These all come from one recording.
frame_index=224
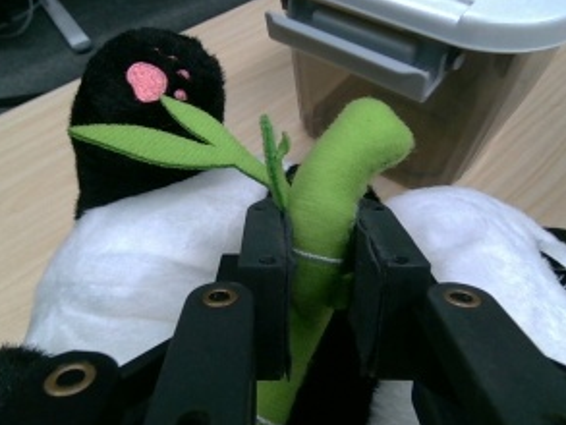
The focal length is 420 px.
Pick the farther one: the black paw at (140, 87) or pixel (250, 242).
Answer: The black paw at (140, 87).
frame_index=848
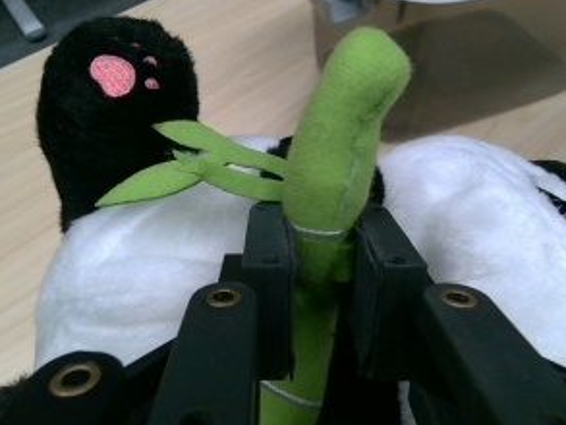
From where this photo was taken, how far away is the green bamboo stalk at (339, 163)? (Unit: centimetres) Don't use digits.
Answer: Nine centimetres.
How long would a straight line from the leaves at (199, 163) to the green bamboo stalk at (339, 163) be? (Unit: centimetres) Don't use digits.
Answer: Four centimetres.
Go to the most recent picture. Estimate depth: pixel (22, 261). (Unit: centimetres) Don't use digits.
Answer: Twenty-six centimetres.
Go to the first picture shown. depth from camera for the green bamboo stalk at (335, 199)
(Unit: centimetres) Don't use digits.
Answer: Ten centimetres.
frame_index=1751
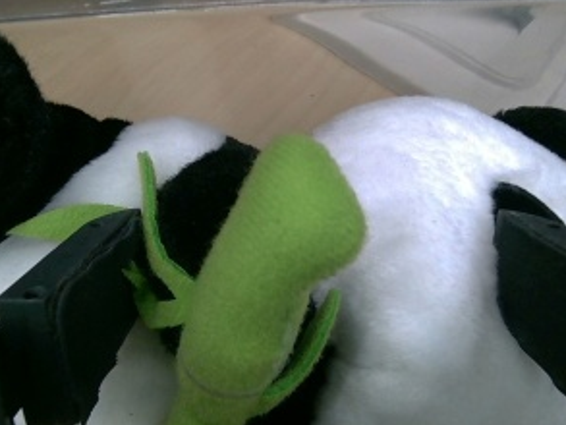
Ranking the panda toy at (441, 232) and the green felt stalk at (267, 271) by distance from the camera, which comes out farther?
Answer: The panda toy.
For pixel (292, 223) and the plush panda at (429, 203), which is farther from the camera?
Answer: The plush panda at (429, 203).
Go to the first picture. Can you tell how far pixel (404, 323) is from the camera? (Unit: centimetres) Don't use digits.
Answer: Eight centimetres.
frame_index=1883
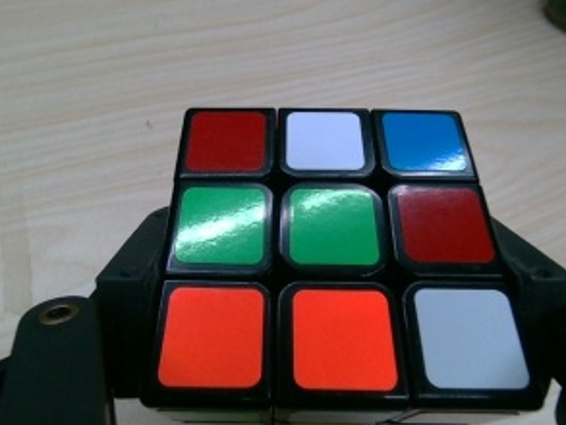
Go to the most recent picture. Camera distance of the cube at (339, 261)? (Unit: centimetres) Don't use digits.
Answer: Seven centimetres.
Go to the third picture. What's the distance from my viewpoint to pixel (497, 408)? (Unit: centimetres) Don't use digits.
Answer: Eight centimetres.
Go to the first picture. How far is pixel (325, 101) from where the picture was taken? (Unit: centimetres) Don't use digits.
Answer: Twenty-seven centimetres.
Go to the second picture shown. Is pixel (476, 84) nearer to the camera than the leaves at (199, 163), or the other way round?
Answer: The leaves at (199, 163).
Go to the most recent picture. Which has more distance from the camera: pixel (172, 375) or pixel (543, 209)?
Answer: Pixel (543, 209).
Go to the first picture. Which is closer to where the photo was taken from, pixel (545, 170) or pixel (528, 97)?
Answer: Pixel (545, 170).
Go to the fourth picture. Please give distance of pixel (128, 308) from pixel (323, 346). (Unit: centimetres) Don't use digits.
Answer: Three centimetres.
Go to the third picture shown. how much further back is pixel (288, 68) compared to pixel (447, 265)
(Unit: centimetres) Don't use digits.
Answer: Sixteen centimetres.
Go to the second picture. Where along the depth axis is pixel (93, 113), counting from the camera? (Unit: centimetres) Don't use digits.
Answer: Ten centimetres.
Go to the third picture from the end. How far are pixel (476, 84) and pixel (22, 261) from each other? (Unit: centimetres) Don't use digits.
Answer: Thirty-two centimetres.
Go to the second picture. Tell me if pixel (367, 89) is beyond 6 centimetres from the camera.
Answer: Yes.
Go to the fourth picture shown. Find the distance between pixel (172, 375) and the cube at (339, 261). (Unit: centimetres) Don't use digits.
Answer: Three centimetres.
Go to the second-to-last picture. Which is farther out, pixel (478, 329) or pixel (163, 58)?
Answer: Pixel (163, 58).
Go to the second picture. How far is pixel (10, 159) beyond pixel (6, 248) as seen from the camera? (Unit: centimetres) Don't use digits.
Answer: Four centimetres.
